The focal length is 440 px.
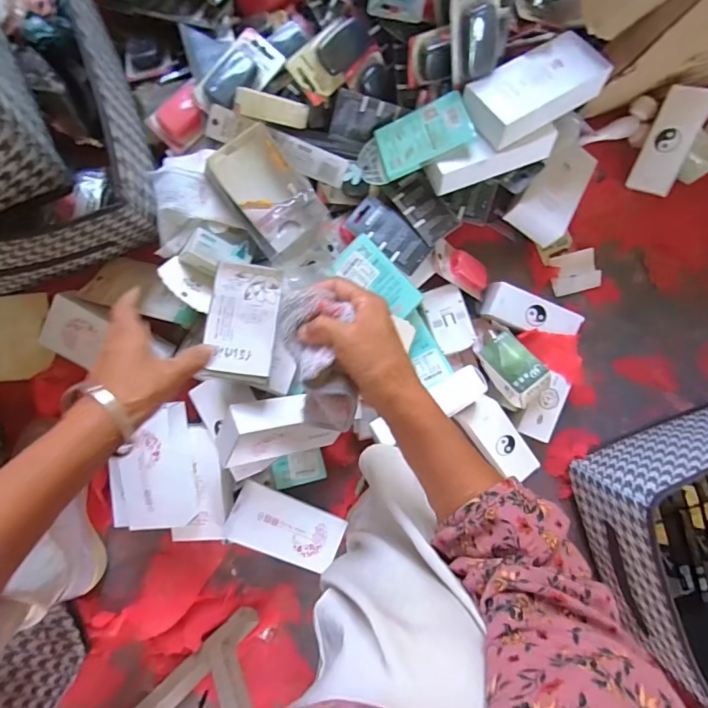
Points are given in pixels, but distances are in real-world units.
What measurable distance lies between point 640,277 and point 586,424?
239 mm

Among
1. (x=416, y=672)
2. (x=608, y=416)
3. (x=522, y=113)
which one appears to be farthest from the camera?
(x=608, y=416)

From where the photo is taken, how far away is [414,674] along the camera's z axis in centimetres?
23.8

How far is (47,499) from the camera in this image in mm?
265

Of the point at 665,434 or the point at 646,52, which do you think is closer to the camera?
the point at 646,52

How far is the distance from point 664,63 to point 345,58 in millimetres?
389

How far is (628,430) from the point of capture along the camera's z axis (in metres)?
0.681

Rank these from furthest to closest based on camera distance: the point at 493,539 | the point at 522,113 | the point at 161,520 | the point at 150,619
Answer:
1. the point at 150,619
2. the point at 161,520
3. the point at 522,113
4. the point at 493,539

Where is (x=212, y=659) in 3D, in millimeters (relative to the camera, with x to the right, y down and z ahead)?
(-191, 411, 597)

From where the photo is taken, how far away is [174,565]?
62.0 centimetres

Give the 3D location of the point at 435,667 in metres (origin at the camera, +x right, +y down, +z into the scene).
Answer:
(0.044, 0.170, 0.241)

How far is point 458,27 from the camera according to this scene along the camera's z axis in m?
0.472

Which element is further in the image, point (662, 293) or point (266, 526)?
point (662, 293)

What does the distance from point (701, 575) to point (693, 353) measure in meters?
0.337

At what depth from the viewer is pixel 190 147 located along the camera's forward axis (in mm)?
534

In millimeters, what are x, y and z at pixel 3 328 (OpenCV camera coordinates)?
(-473, -35, 599)

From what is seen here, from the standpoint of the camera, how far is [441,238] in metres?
0.586

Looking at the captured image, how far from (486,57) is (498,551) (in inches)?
19.96

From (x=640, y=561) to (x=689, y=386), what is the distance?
31.5cm

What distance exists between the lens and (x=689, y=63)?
55.8 centimetres

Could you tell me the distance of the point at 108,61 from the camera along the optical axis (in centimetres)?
48.2

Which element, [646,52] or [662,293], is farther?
[662,293]

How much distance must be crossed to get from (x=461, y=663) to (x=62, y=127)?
622 millimetres
